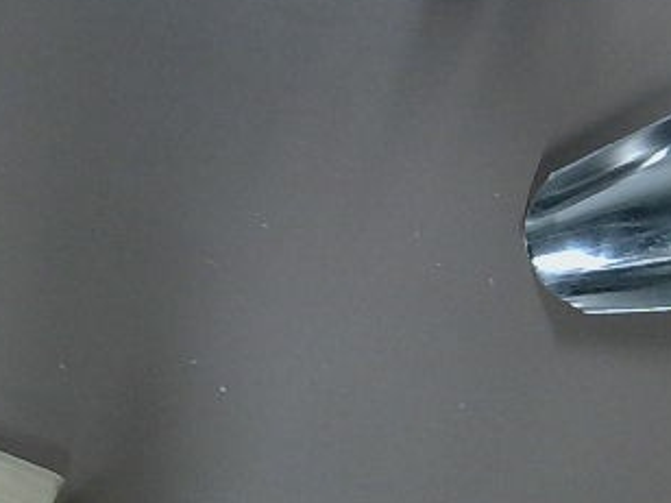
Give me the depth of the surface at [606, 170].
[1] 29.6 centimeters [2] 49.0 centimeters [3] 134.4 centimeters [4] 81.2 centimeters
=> 2
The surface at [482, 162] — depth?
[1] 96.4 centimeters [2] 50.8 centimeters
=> 2
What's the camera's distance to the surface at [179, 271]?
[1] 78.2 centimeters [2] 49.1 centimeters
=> 2
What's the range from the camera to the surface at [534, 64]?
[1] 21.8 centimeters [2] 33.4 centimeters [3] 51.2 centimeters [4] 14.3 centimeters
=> 3
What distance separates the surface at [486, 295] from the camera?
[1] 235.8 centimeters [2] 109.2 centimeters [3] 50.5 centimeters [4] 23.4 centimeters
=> 3
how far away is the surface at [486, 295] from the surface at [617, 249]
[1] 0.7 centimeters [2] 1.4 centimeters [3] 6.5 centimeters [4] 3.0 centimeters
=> 3
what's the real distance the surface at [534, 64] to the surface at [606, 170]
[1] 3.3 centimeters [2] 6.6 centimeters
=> 2
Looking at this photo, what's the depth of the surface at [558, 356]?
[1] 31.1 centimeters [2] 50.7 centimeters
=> 2
